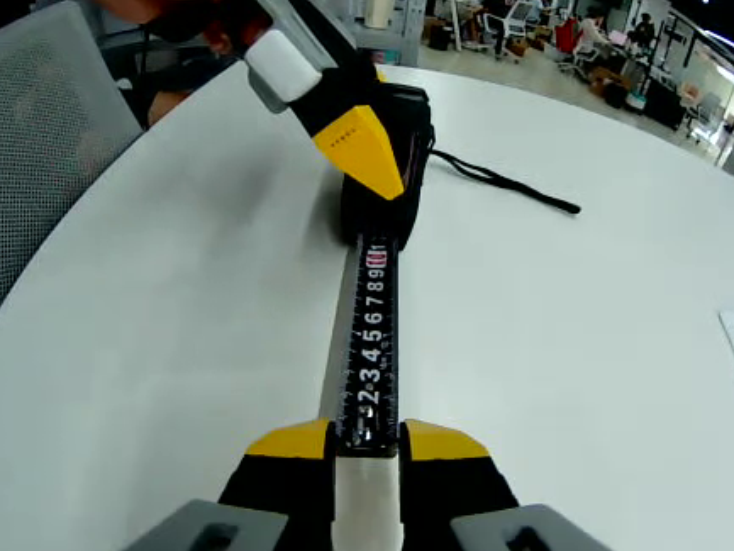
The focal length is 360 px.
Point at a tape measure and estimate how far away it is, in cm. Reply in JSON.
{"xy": [368, 419], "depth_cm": 11.9}
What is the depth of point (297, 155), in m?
0.30
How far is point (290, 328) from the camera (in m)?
0.18
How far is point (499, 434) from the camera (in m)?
0.14
